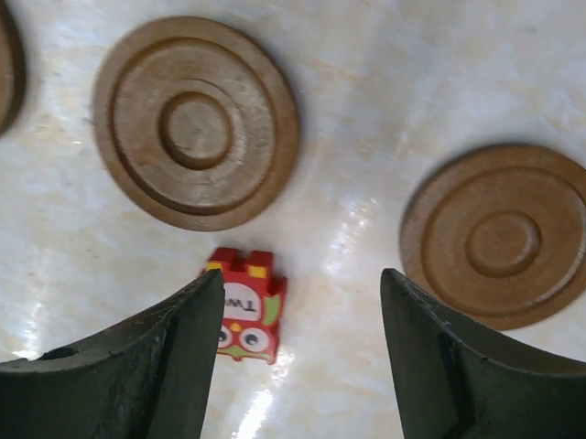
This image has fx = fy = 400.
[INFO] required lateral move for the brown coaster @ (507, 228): right
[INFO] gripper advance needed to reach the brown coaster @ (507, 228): 54 mm
